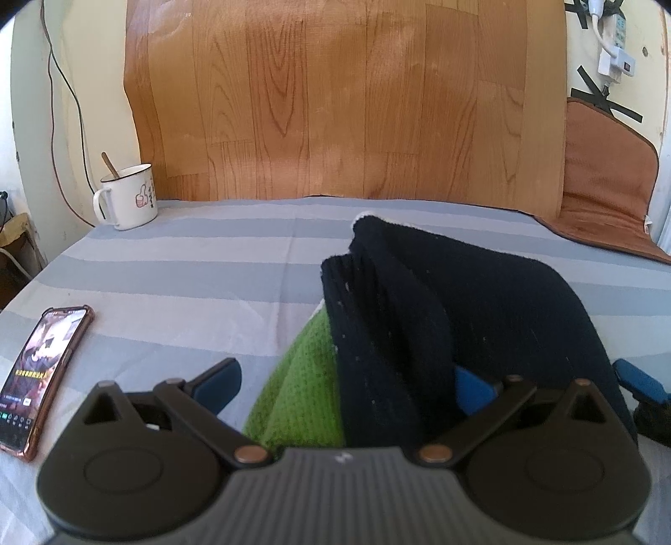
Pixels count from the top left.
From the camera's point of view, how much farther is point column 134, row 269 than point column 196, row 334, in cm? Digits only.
8.0

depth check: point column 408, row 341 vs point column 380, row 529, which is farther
point column 408, row 341

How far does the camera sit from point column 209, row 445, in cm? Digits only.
6.0

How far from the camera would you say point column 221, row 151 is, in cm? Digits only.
47.3

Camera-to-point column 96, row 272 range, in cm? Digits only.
29.8

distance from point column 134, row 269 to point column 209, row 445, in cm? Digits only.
32.8

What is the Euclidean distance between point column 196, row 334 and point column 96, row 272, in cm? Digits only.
21.3

